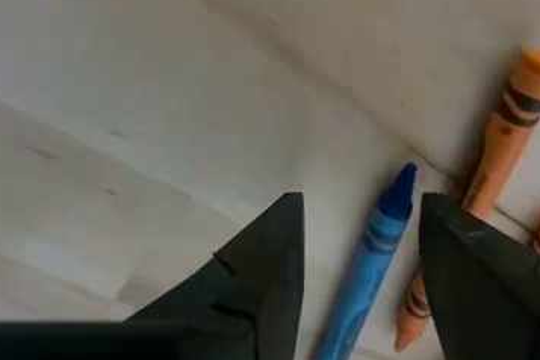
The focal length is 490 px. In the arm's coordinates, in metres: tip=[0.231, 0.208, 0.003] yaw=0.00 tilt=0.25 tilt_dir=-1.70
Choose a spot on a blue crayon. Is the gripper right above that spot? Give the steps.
Blue crayon: pixel (394, 207)
Where the gripper would land: (372, 207)
Offset right in the picture ~ 0.005 m
Offset up in the picture ~ 0.000 m
Picture right, in the arm's axes = (cos(yaw), sin(yaw)) = (cos(0.00), sin(0.00)) = (1.000, 0.000)
Picture up, in the arm's axes = (-sin(yaw), cos(yaw)) = (0.000, 1.000)
Move = offset right * picture right + offset up * picture up = 0.005 * (1.000, 0.000) + 0.000 * (0.000, 1.000) = (0.005, 0.000) m
New position = tip + move = (0.231, 0.208) + (0.005, 0.000) = (0.236, 0.208) m
Distance to move = sqrt(0.005**2 + 0.000**2) = 0.005 m
Lined up (within 0.02 m)? 0.005 < 0.02, so yes
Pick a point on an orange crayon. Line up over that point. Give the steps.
Orange crayon: pixel (534, 77)
Where the gripper would land: (372, 207)
Offset right in the picture ~ 0.029 m
Offset up in the picture ~ 0.033 m
Picture right, in the arm's axes = (cos(yaw), sin(yaw)) = (cos(0.00), sin(0.00)) = (1.000, 0.000)
Picture up, in the arm's axes = (-sin(yaw), cos(yaw)) = (0.000, 1.000)
Move = offset right * picture right + offset up * picture up = 0.029 * (1.000, 0.000) + 0.033 * (0.000, 1.000) = (0.029, 0.033) m
New position = tip + move = (0.231, 0.208) + (0.029, 0.033) = (0.260, 0.241) m
Distance to move = sqrt(0.029**2 + 0.033**2) = 0.044 m
Lined up before moving (within 0.02 m)? 0.044 >= 0.02, so no
